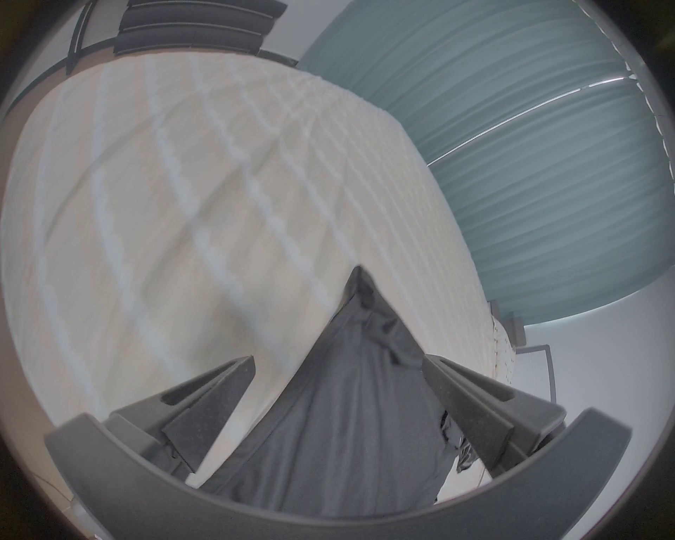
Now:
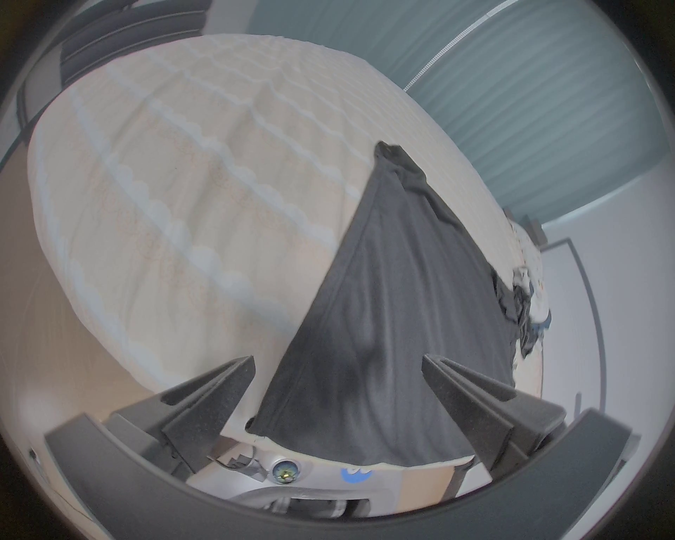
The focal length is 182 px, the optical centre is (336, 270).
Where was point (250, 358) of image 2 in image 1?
on the gripper
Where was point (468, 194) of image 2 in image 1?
[453, 306]
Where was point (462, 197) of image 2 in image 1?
[445, 313]
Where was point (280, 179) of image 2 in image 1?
[196, 349]
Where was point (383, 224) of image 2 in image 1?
[311, 402]
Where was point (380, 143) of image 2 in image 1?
[358, 270]
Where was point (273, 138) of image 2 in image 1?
[207, 276]
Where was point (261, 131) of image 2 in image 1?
[193, 262]
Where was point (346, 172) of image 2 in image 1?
[290, 330]
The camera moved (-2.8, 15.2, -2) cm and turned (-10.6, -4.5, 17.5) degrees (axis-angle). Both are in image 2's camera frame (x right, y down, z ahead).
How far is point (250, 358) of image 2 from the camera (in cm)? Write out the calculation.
In image 1: it moves with the camera, so can't triangulate
Depth by eye ≈ 9.0 cm
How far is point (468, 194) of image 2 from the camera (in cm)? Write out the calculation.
In image 1: (453, 306)
Lens distortion: too large to triangulate
Depth by eye ≈ 49.9 cm
